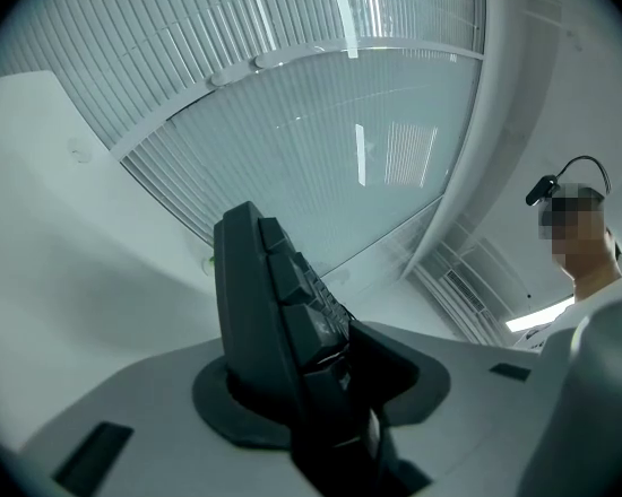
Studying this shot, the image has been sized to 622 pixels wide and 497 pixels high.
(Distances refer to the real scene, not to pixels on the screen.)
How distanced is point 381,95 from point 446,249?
2717mm

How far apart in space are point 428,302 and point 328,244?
272.2 centimetres

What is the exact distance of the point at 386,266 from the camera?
171.6 cm

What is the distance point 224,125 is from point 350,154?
0.412 metres

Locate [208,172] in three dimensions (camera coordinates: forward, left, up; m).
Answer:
(0.399, 0.279, 0.204)

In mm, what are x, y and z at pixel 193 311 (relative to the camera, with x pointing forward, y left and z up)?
(331, 262, -143)

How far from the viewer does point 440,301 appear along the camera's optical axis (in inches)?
89.35

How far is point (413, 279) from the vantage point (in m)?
2.777

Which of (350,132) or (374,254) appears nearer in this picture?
(350,132)

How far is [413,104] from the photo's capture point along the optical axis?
46.3cm

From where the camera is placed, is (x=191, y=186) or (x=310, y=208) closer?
(x=191, y=186)

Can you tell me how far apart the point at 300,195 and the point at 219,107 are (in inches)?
14.67

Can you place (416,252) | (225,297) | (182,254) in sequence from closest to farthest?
1. (225,297)
2. (182,254)
3. (416,252)

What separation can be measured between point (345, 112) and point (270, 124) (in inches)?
9.18

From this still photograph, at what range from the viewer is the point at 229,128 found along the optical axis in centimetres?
34.4

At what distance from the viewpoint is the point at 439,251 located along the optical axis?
7.901 feet

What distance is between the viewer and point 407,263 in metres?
2.162

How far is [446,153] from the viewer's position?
753 millimetres

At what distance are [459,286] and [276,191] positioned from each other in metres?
2.890

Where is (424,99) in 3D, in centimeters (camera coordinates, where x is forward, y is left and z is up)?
(46.1, -45.5, 59.5)

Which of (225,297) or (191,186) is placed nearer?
(225,297)

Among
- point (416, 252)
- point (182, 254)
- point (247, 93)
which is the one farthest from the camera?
point (416, 252)

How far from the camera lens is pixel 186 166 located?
357 mm
